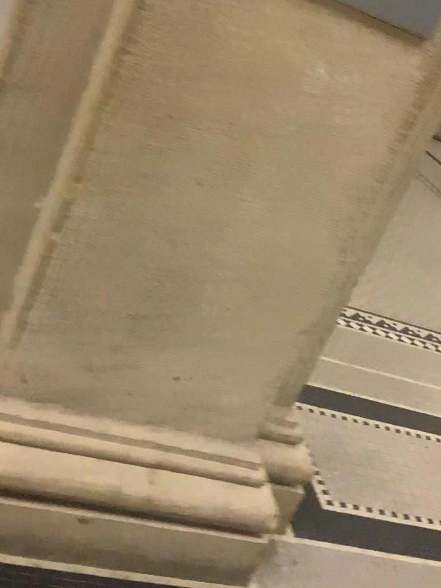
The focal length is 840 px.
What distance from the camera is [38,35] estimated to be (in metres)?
1.46

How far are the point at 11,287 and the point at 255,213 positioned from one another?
1.60ft

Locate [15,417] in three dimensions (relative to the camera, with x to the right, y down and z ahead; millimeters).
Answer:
(-382, 229, 1606)

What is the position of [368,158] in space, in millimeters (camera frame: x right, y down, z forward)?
(272, -248, 1508)

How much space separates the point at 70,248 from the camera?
1492 mm

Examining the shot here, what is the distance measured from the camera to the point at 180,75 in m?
1.36

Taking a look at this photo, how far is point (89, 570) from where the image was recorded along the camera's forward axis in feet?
5.61

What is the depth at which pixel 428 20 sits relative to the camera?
138 centimetres

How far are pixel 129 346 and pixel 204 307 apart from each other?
0.16m

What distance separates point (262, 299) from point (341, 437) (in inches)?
42.6

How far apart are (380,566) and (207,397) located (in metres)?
0.73

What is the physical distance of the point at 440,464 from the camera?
265cm

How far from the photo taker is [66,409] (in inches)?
64.9

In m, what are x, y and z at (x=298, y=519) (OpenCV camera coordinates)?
(0.19, 0.56, 2.11)

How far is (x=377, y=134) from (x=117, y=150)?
0.46 m

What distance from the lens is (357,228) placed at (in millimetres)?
1616

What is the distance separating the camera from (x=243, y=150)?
4.76 feet
